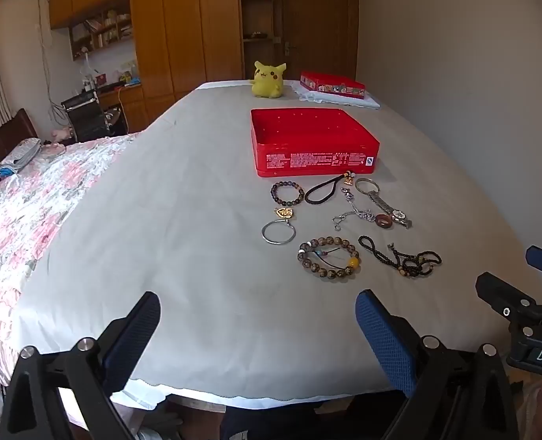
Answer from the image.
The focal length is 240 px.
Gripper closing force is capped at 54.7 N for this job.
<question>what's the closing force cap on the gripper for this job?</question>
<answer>The gripper closing force is capped at 54.7 N.</answer>
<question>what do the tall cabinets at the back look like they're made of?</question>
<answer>They look like they're made of wood.</answer>
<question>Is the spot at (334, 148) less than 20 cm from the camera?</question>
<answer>no</answer>
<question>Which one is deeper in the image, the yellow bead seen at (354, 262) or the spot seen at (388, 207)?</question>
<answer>the spot seen at (388, 207)</answer>
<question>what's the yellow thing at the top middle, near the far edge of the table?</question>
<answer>a Pikachu figure</answer>
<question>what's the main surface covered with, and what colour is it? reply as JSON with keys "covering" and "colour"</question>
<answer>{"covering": "smooth cloth or sheet", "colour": "light grey"}</answer>
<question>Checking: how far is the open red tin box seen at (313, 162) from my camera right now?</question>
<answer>approx. 43.9 cm</answer>
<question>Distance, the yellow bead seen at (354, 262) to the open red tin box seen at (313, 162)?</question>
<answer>approx. 22.1 cm</answer>
